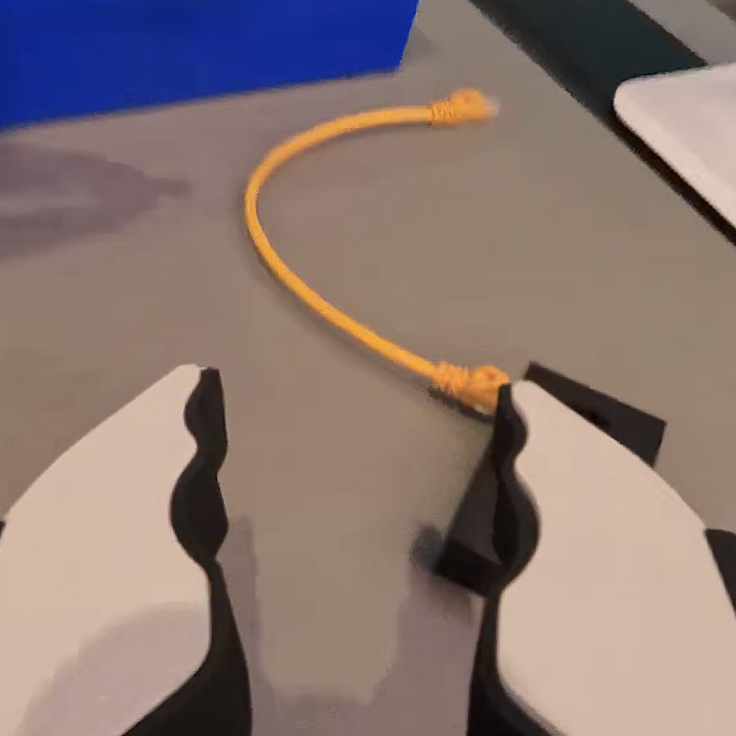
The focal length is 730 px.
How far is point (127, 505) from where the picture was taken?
91mm

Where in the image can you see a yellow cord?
(254,221)

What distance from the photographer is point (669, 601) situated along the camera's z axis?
78 millimetres

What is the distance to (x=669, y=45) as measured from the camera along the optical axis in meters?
0.494

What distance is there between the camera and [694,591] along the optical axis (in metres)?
0.080

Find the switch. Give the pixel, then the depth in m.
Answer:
(472, 530), 0.216 m

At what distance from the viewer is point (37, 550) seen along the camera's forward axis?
8.3 centimetres
